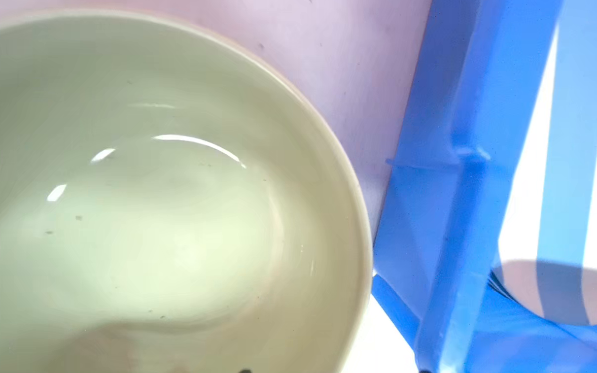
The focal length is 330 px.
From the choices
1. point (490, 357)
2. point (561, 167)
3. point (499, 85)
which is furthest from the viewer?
point (561, 167)

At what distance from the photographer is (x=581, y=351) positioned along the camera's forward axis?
0.452 feet

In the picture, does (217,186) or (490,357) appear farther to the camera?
(217,186)

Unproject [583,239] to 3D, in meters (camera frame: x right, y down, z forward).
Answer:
(0.159, 0.028, 0.165)

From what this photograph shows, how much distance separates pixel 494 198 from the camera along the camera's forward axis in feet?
0.311

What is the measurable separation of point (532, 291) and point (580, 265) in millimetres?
38

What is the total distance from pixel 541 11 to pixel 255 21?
0.123 meters

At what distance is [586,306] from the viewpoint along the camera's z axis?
16.8 cm

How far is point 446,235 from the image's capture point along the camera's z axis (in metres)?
0.105

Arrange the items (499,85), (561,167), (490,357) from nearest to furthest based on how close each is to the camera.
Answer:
(499,85) < (490,357) < (561,167)

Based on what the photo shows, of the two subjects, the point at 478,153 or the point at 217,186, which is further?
the point at 217,186

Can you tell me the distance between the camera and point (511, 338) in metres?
0.136

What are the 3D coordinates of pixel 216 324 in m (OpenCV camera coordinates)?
(-0.043, 0.070, 0.180)

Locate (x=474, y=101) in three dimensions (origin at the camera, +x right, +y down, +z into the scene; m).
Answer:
(0.052, -0.023, 0.094)

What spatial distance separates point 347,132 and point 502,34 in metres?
0.098

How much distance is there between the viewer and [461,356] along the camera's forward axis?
0.099 metres

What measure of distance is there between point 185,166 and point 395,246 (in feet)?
0.360

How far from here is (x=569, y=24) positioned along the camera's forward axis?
5.65 inches

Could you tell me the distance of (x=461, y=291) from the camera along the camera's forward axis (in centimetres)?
9.7

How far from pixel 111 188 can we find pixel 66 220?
0.90 inches

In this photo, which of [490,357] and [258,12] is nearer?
[490,357]

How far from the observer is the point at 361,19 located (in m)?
0.177

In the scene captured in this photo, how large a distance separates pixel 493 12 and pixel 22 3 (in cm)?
18.3
